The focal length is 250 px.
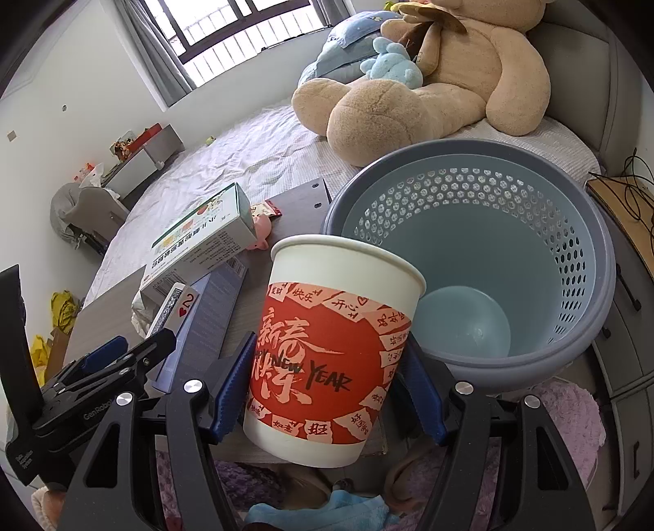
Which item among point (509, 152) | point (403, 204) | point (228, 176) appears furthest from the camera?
point (228, 176)

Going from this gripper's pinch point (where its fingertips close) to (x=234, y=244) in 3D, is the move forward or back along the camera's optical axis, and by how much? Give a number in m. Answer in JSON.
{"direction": "forward", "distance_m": 0.068}

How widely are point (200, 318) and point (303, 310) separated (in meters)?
0.150

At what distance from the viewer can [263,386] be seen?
0.081 meters

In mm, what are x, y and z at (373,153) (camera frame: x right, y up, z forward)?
(74, 207, 372)

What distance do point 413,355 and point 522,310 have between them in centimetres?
29.8

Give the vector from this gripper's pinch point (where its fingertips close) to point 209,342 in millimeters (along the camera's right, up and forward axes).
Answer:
(-106, -19, 69)

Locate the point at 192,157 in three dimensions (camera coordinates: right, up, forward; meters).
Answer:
(-0.803, 0.721, 1.197)

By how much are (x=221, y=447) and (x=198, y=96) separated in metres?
1.920

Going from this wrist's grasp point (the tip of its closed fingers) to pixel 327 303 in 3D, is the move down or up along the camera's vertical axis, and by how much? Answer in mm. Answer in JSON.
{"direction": "up", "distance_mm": 29}

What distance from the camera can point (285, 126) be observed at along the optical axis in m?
0.877

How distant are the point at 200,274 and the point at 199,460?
0.187 metres

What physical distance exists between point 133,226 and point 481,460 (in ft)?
4.333

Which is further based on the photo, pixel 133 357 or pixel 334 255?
pixel 133 357

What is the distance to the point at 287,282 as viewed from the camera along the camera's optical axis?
8.9 centimetres

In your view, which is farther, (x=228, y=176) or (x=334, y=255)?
(x=228, y=176)

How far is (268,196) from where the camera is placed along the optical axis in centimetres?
54.3

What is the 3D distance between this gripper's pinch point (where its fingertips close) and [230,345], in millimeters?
123

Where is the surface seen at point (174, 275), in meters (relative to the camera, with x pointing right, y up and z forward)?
(-0.137, 0.004, 0.194)

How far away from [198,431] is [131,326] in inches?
14.03

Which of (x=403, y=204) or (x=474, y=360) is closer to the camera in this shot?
(x=474, y=360)

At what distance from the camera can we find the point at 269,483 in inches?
17.08

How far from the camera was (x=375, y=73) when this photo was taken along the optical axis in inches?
20.43

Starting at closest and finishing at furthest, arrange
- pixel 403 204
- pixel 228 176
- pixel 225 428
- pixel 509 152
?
pixel 225 428, pixel 509 152, pixel 403 204, pixel 228 176

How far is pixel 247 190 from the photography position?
0.609m

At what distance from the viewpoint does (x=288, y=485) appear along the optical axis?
1.564 feet

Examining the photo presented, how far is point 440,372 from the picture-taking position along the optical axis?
82 millimetres
